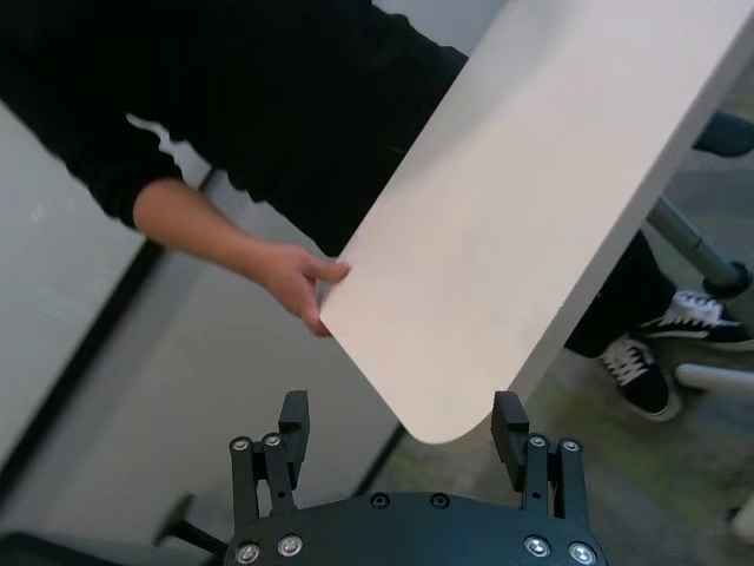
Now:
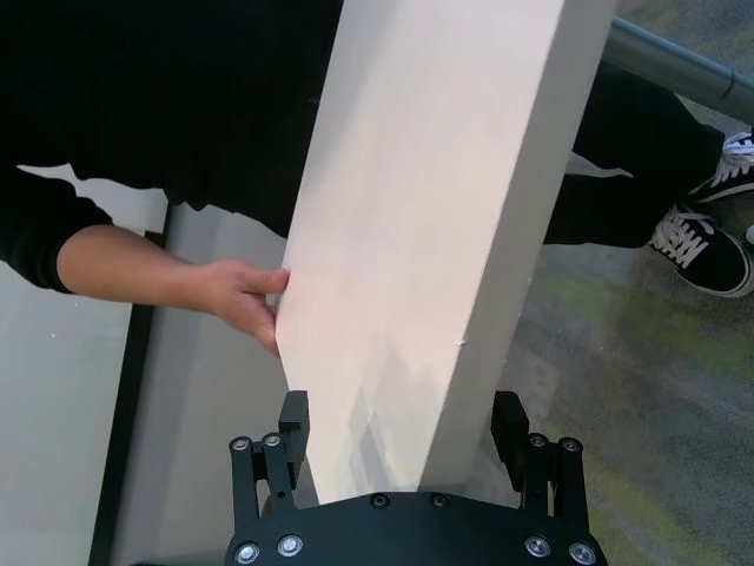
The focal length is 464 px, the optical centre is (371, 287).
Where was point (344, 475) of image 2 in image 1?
[429, 391]
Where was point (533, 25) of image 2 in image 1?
[636, 161]
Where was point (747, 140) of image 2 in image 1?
[692, 298]
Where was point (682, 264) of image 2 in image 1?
[621, 382]
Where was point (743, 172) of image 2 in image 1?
[684, 322]
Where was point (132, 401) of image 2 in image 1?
[84, 362]
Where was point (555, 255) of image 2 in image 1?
hidden
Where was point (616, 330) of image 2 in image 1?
[552, 426]
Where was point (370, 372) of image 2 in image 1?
[468, 327]
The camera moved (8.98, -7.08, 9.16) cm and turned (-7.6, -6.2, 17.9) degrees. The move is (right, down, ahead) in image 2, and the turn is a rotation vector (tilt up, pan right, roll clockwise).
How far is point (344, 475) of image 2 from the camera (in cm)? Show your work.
Same point in image 1: (429, 391)
Lens distortion: small
Corrected for the turn = (429, 391) rotated by (7.6, 6.2, -17.9) degrees = (499, 300)
Shift in y = 300 - 475 = -175 px
Pixels from centre = 300 - 287 = 13 px
Depth = (focal length × move down - pixels from centre × move ahead) / shift = (464 × (-7.08) - 13 × 9.16) / (-175) = (-3285.12 - 119.08) / (-175) = -3404.2 / (-175) = 19.5 cm
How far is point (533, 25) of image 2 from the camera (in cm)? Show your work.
Same point in image 1: (636, 161)
Lens distortion: small
Corrected for the turn = (636, 161) rotated by (7.6, 6.2, -17.9) degrees = (655, -14)
Shift in x = 655 - 533 = 122 px
Pixels from centre = 655 - 371 = 284 px
Depth = (focal length × move right - pixels from centre × move ahead) / shift = (464 × 8.98 - 284 × 9.16) / 122 = (4166.72 - 2601.44) / 122 = 1565.28 / 122 = 12.8 cm
